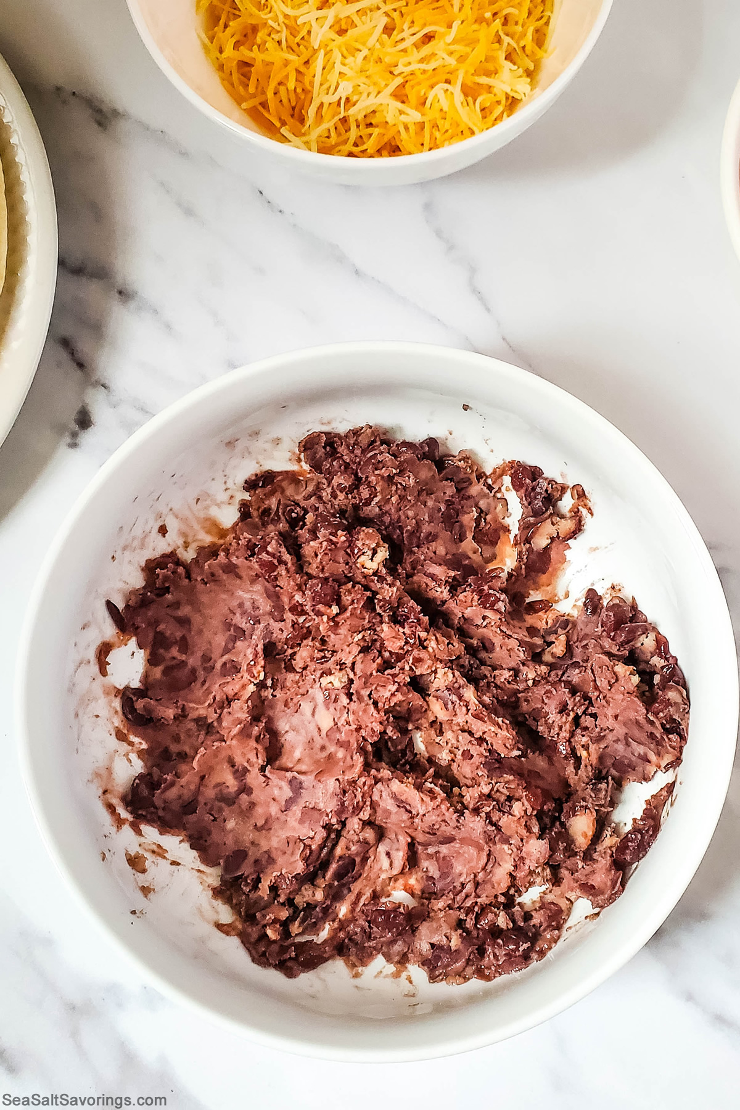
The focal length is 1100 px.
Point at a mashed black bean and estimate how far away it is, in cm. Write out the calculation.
Pixel: (399, 711)
Endpoints: (217, 543), (599, 907)
Size in the image = sqrt((599 - 217)^2 + (907 - 543)^2) = 528 px
Physical size: about 15.5 cm
Depth = focal length * physical size / size in the image = 1100 * 15.5 / 528 = 32.3 cm
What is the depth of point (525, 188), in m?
0.337
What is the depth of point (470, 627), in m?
0.323
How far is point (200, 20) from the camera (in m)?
0.317
